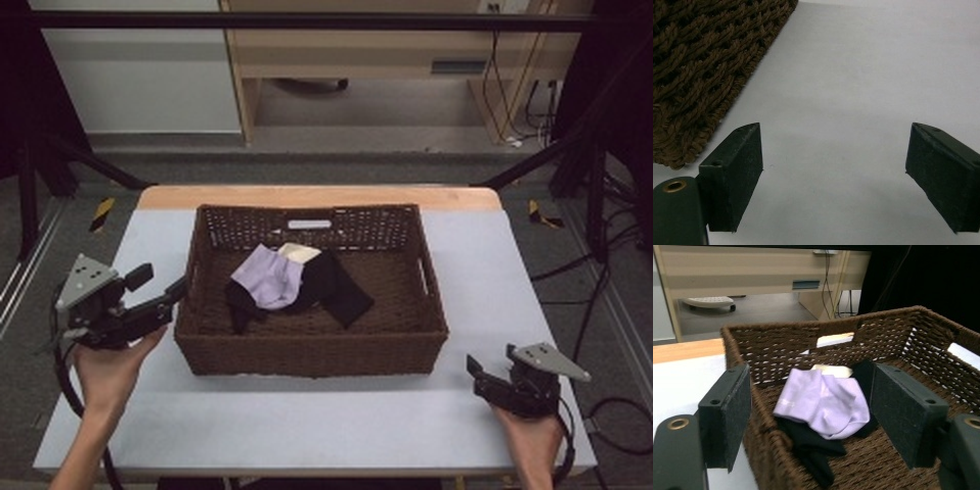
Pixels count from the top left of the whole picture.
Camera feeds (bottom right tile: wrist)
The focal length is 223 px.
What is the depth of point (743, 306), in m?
2.089
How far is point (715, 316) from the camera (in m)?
1.886
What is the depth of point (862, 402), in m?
0.316
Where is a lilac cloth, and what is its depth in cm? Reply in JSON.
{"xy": [828, 400], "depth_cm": 31.5}
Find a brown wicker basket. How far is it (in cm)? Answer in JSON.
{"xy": [889, 332], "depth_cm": 42.8}
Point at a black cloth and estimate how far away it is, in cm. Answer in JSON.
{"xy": [812, 446], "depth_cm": 26.3}
